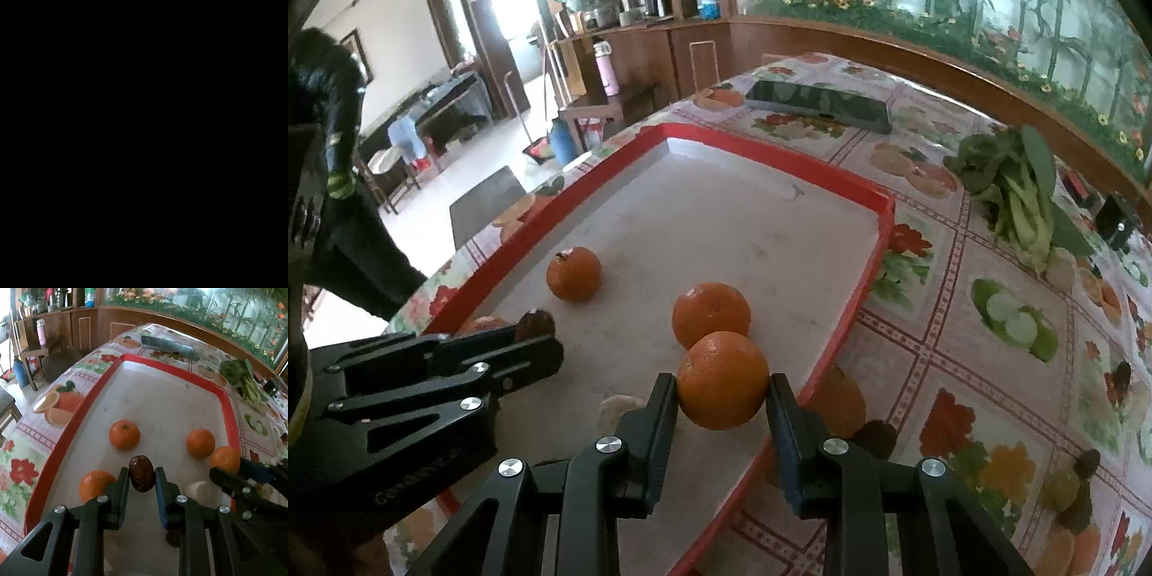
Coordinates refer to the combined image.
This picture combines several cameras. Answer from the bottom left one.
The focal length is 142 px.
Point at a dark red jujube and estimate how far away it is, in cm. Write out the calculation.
Position in the image: (142, 476)
Edge pixels: (136, 455), (147, 491)
Span in the image = √((147 - 136)² + (491 - 455)²) = 38 px
Actual span ≈ 3.2 cm
Depth = focal length × actual span / span in the image = 142 × 3.2 / 38 = 12.0 cm
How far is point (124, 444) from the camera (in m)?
0.14
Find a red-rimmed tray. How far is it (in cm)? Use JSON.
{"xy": [228, 405], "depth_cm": 20.4}
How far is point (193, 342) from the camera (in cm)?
40.6
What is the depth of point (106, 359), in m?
0.24
